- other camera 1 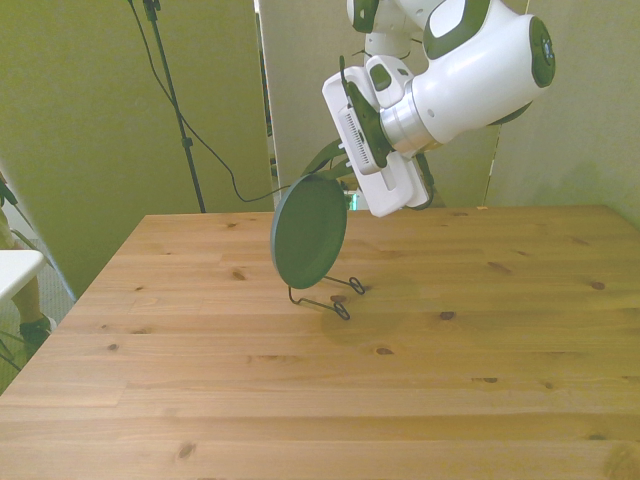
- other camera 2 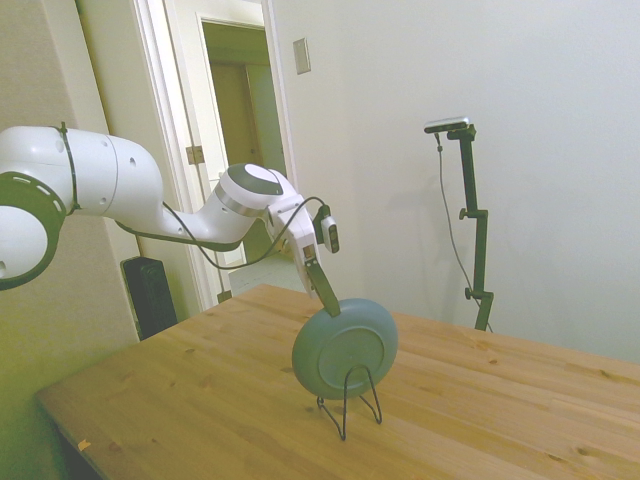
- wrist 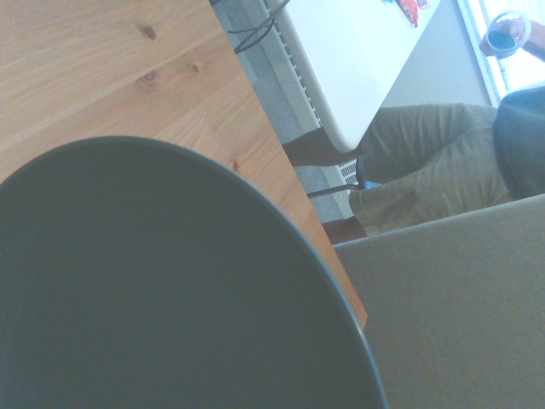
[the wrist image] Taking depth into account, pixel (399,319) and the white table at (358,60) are 51.5 cm apart.
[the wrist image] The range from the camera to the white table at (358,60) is 90.8 cm.
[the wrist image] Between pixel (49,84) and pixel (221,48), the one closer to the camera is pixel (49,84).
